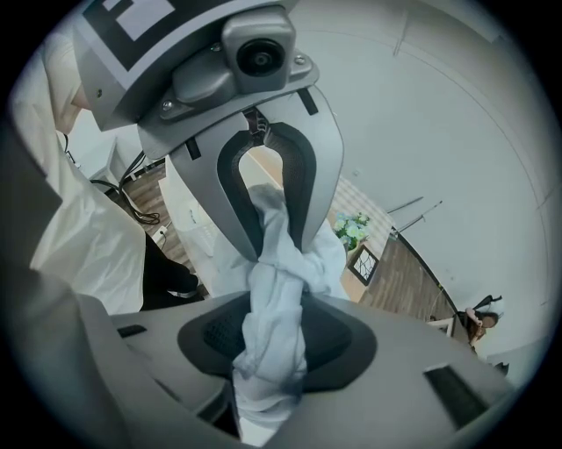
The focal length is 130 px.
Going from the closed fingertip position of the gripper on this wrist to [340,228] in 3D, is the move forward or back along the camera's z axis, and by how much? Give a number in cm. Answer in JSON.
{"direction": "forward", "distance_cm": 27.6}

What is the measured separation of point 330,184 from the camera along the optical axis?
74mm

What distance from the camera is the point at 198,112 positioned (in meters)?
0.045

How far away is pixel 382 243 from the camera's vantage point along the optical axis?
593 mm

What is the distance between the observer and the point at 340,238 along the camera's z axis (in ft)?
1.286

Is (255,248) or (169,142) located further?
(255,248)

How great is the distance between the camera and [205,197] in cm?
6.7

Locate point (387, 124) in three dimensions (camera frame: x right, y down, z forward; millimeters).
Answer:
(1261, -1160, 1070)

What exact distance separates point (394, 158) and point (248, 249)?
78.59 inches

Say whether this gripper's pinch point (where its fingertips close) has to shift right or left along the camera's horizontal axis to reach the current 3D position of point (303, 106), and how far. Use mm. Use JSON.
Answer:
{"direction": "right", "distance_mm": 18}

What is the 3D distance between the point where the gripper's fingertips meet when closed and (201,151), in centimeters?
10.7

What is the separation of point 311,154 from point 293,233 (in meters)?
0.053

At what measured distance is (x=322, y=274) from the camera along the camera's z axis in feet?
0.336

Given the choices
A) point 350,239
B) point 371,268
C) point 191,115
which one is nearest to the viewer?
point 191,115

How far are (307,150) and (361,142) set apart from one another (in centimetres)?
199.6

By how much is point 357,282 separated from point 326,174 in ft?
1.776

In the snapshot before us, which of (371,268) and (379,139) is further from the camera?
(379,139)

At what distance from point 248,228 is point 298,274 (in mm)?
50

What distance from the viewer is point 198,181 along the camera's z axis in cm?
6.2

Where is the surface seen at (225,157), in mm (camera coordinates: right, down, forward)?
(-29, -35, 63)

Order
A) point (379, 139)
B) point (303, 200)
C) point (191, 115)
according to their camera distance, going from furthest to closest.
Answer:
point (379, 139), point (303, 200), point (191, 115)

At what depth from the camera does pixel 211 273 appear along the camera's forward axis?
37.4cm

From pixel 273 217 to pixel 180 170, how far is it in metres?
0.070

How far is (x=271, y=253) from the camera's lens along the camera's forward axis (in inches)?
3.89

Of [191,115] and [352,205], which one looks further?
[352,205]

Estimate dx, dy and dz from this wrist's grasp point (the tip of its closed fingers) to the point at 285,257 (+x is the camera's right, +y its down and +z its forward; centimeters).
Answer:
(1.1, -2.7, -0.9)

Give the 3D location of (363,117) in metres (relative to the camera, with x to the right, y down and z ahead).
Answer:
(1.031, -1.316, 1.217)
